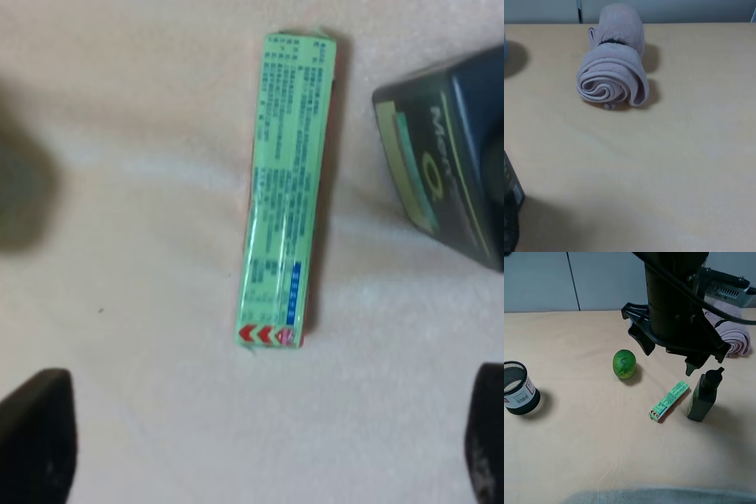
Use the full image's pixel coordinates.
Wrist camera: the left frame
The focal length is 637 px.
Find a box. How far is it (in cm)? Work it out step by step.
Position in the image: (284, 188)
Endpoints: (270, 347), (300, 35)
Apparent size = √((300 − 270)² + (347 − 35)²) = 313 px
True size ≈ 12.6 cm
Depth = focal length × true size ÷ apparent size = 637 × 12.6 ÷ 313 = 25.6 cm
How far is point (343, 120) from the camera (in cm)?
26.7
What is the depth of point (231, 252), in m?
0.277
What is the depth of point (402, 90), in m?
0.217
